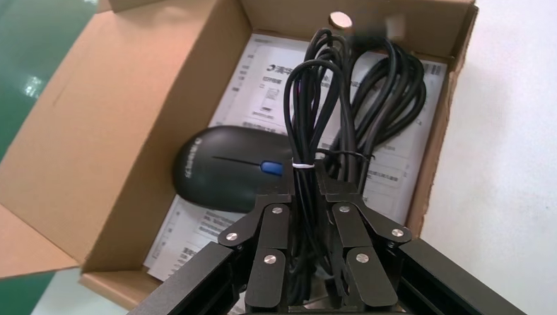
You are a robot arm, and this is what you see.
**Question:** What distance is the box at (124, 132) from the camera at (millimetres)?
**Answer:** 240 millimetres

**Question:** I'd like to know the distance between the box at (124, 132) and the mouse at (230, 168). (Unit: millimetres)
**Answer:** 91 millimetres

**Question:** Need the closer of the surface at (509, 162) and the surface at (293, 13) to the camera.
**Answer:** The surface at (509, 162)

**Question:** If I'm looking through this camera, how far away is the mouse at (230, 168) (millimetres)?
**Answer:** 224 millimetres

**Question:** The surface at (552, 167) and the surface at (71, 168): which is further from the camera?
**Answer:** The surface at (71, 168)

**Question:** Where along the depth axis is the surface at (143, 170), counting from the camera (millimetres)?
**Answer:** 232 millimetres

